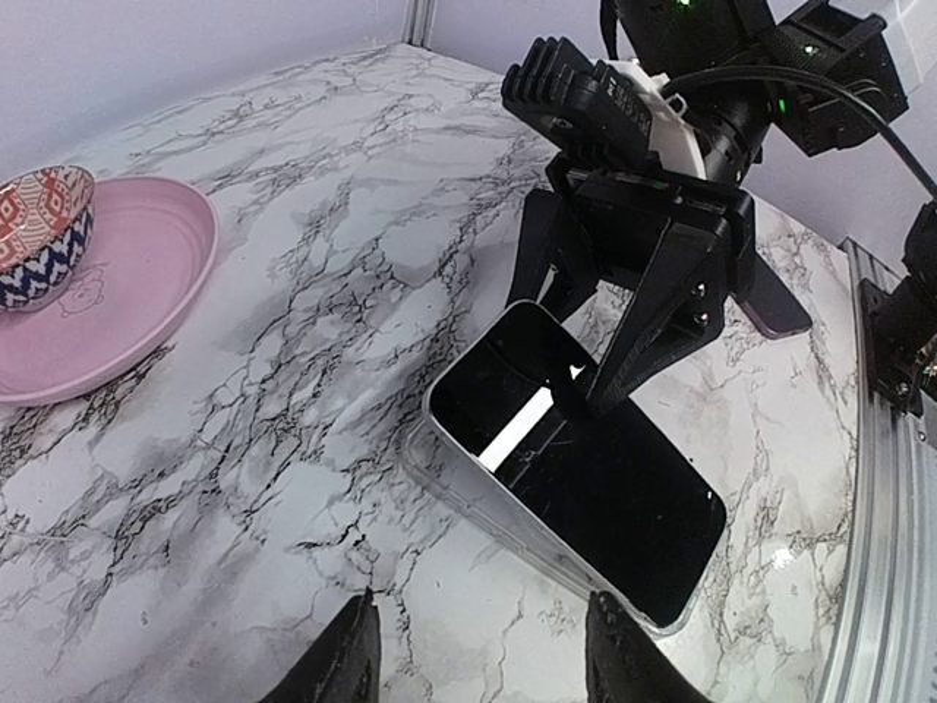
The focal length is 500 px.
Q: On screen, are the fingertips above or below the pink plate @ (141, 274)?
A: below
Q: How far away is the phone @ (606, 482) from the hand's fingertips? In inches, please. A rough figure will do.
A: 4 in
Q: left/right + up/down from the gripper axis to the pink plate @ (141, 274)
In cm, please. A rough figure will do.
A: left by 21 cm / up by 3 cm
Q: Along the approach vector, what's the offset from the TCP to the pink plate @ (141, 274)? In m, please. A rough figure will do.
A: 0.19 m
